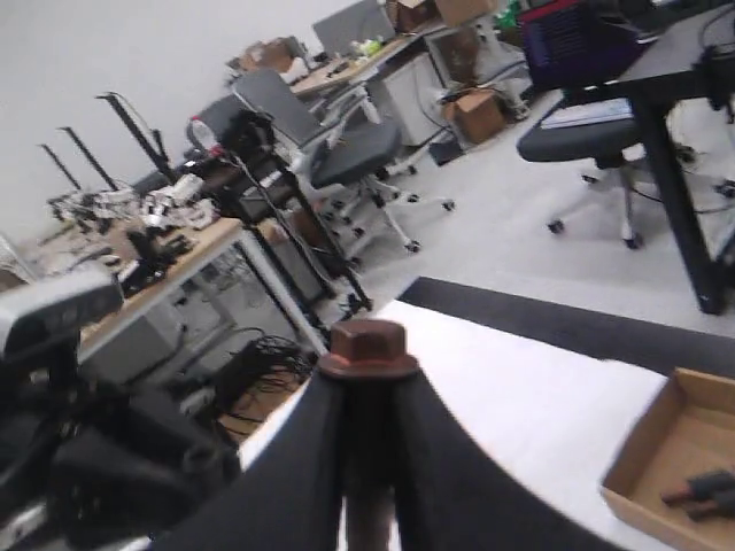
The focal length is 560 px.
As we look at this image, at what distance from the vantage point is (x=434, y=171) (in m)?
3.381

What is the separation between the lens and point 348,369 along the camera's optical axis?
0.107m

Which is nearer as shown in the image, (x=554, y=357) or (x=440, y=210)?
(x=554, y=357)

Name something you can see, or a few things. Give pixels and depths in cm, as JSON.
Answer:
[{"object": "rusty hex-head bolt", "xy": [368, 346], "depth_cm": 10.9}]

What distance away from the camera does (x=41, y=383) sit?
323 millimetres

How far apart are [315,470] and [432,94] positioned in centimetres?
374.6

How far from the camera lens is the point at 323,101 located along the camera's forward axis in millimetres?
3430

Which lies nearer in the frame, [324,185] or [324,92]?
[324,185]

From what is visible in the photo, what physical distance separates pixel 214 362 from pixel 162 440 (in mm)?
2524

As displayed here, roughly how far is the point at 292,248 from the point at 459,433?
99.25 inches

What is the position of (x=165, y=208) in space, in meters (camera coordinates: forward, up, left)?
(1.983, 0.143, 0.707)

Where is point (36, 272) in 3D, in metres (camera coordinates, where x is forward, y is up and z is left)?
(1.835, -0.076, 1.070)

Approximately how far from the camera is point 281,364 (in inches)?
83.27

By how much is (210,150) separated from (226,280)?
1.422 m

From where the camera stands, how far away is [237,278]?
346.7cm

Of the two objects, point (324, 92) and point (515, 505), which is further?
point (324, 92)

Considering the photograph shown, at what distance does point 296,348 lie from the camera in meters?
2.204

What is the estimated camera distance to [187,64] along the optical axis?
13.081ft
